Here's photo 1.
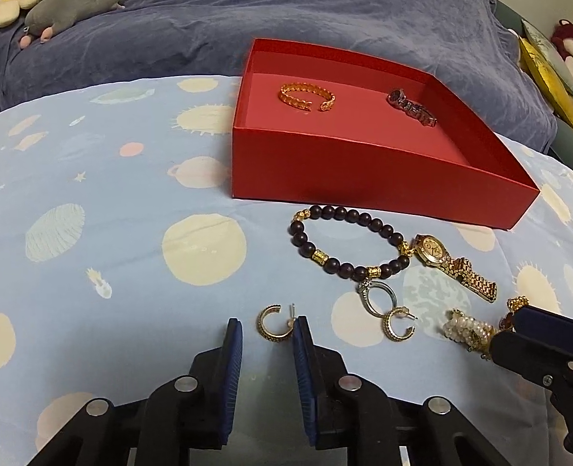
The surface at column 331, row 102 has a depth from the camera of 28.2 cm.
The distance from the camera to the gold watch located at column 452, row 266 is 17.1 cm.
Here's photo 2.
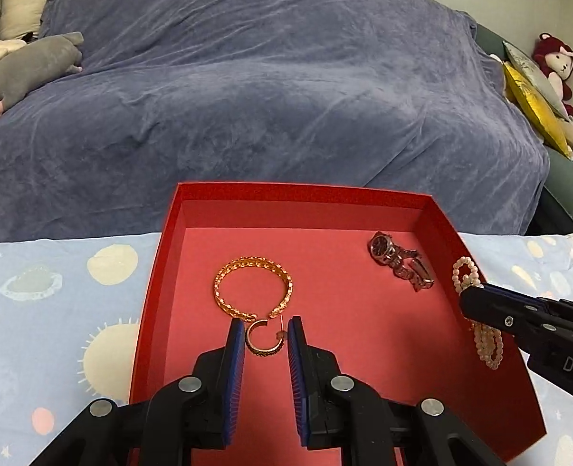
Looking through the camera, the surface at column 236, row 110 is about 61.4 cm away.
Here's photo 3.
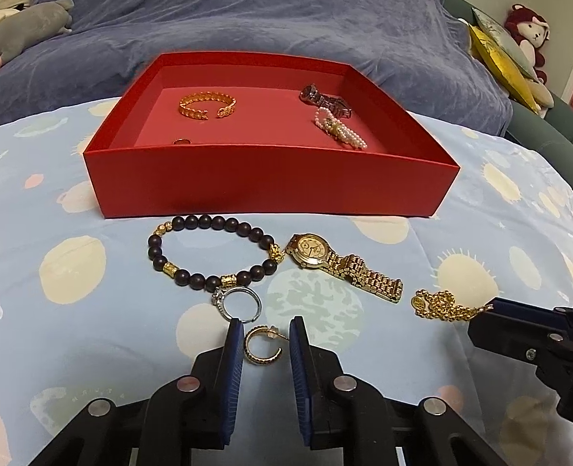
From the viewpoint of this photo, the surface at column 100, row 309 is 12.2 cm away.
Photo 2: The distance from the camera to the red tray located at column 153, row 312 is 15.5 cm.
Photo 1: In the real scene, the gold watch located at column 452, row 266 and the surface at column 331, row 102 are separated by 20.1 cm, point to point.
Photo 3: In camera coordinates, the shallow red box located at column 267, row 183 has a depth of 16.8 cm.
